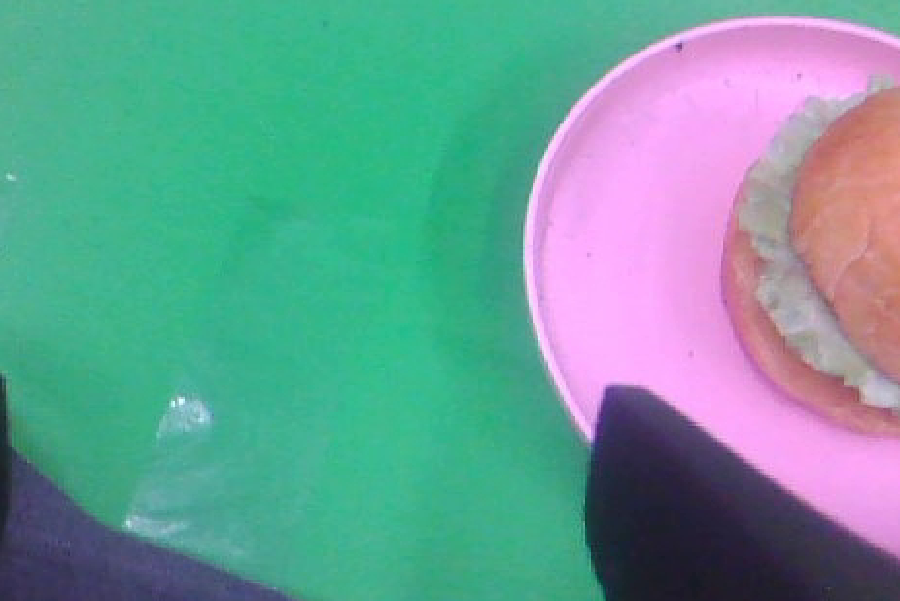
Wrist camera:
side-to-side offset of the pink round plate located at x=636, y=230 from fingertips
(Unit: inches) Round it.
Best guess: 5 inches to the right.
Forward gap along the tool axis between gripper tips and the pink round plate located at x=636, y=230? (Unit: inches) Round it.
I'd say 9 inches.
